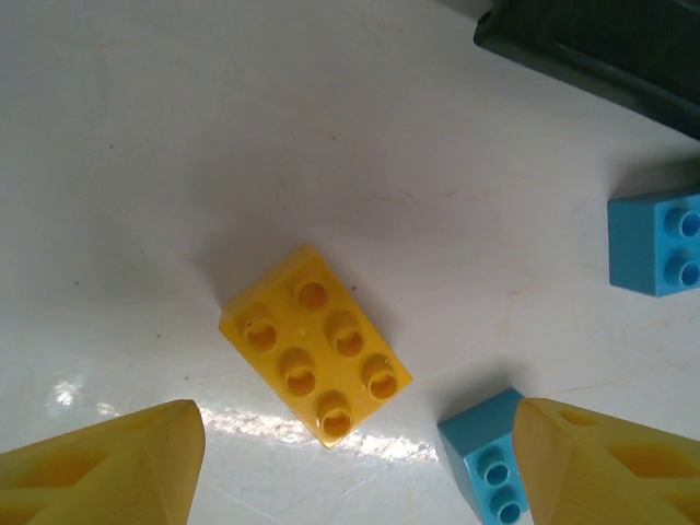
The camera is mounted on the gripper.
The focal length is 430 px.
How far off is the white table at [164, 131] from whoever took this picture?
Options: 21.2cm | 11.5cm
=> 11.5cm
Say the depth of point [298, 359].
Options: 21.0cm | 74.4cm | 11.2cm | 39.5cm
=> 11.2cm
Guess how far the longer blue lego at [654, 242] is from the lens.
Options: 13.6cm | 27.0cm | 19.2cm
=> 13.6cm
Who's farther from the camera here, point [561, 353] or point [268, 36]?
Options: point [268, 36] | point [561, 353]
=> point [561, 353]
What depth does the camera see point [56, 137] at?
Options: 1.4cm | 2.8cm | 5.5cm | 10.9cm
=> 10.9cm
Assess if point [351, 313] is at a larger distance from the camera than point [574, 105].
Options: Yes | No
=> No
